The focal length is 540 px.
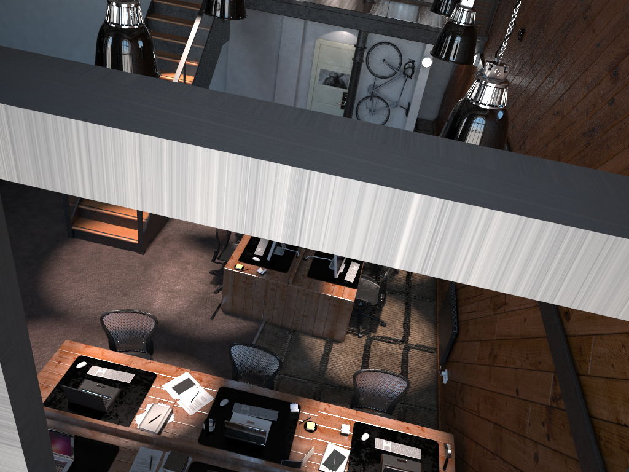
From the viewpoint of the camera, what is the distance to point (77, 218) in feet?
27.4

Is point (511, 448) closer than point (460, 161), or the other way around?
point (460, 161)

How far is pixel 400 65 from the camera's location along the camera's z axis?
36.1 feet

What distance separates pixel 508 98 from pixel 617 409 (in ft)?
15.9

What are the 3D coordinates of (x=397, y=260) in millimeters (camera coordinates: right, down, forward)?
(57, 17, 372)

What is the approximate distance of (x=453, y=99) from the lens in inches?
477

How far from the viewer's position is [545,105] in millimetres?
5211

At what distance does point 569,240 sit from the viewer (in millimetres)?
341

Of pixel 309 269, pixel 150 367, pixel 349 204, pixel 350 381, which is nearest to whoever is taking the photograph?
pixel 349 204

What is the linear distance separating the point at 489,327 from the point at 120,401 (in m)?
3.67

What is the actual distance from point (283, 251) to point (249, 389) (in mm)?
2362

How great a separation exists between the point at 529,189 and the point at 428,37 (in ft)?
33.0

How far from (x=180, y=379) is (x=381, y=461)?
6.98 feet

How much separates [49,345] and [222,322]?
2.09m

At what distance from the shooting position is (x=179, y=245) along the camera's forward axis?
28.1ft

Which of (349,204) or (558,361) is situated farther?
(558,361)

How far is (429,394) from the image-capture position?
6.81 m

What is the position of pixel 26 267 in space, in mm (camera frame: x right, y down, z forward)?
(-4027, 443, 7623)

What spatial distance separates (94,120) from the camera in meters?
0.36

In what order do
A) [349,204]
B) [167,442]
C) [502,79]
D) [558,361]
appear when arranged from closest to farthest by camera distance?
[349,204] < [502,79] < [558,361] < [167,442]

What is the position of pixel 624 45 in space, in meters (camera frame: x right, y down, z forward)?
(2.12, -1.30, 3.73)

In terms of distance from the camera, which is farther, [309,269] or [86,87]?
[309,269]

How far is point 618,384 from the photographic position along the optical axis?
2.86m
